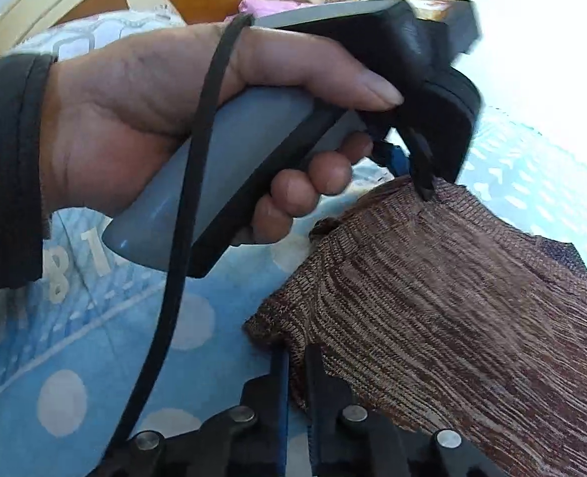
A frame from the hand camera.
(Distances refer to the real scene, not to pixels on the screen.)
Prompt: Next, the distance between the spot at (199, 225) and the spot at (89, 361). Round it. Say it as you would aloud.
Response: Eight centimetres

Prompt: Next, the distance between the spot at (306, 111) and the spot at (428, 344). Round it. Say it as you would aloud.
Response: Twelve centimetres

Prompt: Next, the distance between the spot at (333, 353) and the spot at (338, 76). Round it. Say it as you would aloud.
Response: Eleven centimetres

